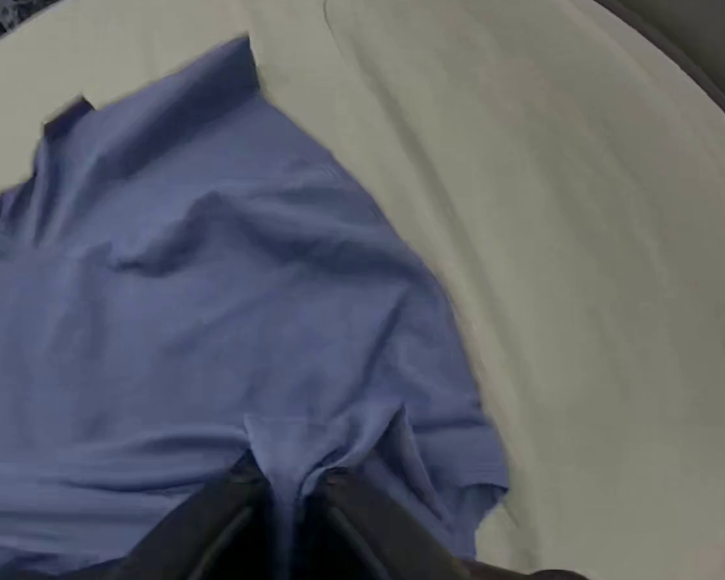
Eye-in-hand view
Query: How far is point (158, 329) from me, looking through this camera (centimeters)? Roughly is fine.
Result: Approx. 18 centimeters
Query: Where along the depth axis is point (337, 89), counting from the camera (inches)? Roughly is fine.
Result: Approx. 8 inches
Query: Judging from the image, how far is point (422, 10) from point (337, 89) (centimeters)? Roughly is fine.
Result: Approx. 16 centimeters
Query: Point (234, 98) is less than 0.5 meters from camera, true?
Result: Yes
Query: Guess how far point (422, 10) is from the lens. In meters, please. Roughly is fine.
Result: Approx. 0.27 meters
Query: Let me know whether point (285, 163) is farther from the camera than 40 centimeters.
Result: No
